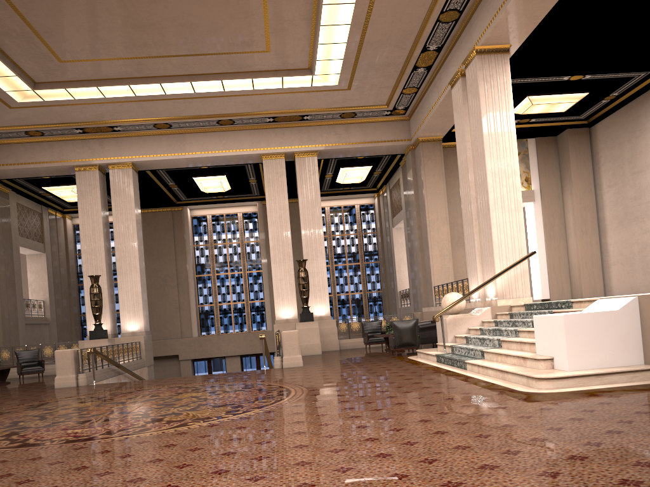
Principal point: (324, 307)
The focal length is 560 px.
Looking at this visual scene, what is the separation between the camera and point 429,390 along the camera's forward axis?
693 cm

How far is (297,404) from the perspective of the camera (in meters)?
6.73

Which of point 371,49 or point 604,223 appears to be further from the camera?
point 604,223

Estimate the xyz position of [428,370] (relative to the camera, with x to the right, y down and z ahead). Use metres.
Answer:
(1.74, 1.05, 9.38)

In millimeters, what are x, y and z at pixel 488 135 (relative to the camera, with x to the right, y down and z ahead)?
(3379, -3565, 11562)

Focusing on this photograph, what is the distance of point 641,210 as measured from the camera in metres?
15.6

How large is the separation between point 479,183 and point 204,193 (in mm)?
13684

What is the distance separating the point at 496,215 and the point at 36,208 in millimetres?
17699

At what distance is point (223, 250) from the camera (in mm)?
24842

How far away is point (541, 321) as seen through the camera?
713 centimetres

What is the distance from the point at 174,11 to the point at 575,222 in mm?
13066

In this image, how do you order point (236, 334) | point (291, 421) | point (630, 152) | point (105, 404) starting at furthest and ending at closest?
point (236, 334) > point (630, 152) > point (105, 404) > point (291, 421)

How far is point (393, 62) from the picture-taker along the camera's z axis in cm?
1411

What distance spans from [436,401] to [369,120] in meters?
13.6

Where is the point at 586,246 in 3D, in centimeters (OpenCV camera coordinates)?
(822, -193, 1760)

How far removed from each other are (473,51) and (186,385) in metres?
8.92

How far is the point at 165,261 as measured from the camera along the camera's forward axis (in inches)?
945

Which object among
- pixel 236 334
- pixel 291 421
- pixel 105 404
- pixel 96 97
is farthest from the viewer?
pixel 236 334

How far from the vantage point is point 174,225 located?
79.1 ft

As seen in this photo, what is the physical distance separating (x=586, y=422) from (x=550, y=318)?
104 inches

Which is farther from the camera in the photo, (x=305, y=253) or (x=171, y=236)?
(x=171, y=236)

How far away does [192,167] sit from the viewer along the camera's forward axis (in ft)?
60.4

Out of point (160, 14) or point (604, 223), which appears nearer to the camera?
point (160, 14)
